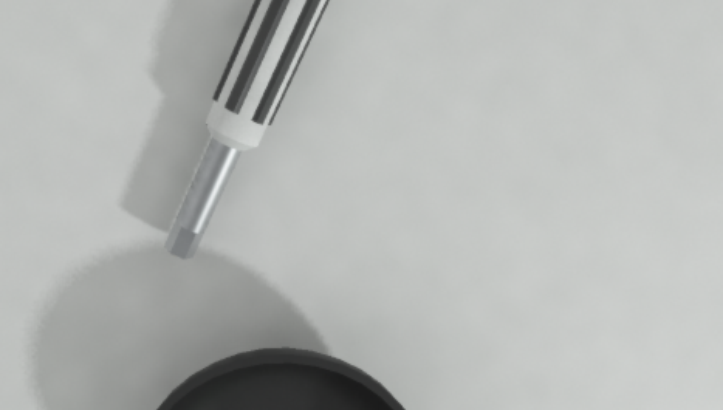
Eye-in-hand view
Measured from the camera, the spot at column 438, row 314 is 229 millimeters away.
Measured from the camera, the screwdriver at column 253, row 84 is 180 millimeters away.
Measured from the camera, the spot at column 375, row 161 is 210 millimeters away.
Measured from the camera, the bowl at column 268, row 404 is 224 millimeters away.
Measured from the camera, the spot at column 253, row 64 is 178 millimeters away.
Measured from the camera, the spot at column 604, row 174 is 223 millimeters away.
